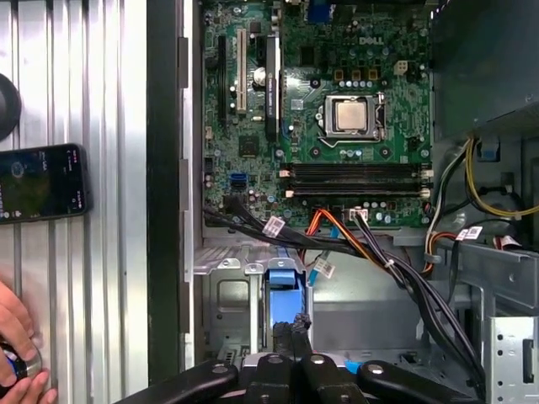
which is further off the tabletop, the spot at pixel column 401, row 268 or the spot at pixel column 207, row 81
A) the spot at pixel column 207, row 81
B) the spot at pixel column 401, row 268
B) the spot at pixel column 401, row 268
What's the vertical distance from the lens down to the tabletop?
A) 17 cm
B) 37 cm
B) 37 cm
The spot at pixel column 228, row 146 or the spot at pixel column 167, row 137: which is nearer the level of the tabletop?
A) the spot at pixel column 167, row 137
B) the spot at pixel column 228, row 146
B) the spot at pixel column 228, row 146
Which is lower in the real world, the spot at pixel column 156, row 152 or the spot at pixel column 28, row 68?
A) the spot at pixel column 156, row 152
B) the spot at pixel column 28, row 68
B) the spot at pixel column 28, row 68
